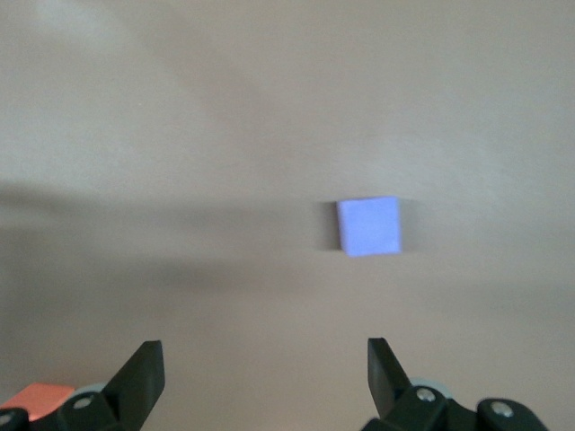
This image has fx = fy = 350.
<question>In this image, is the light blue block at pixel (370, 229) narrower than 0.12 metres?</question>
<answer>yes</answer>
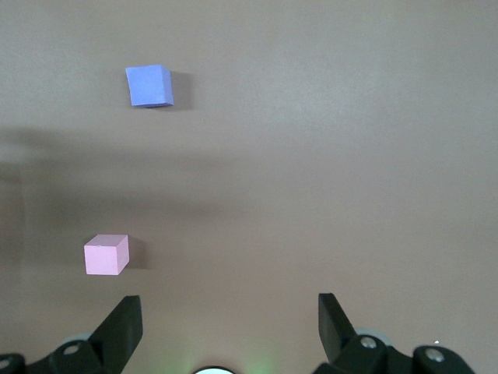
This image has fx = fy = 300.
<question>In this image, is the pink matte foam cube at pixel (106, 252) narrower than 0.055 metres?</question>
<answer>no</answer>
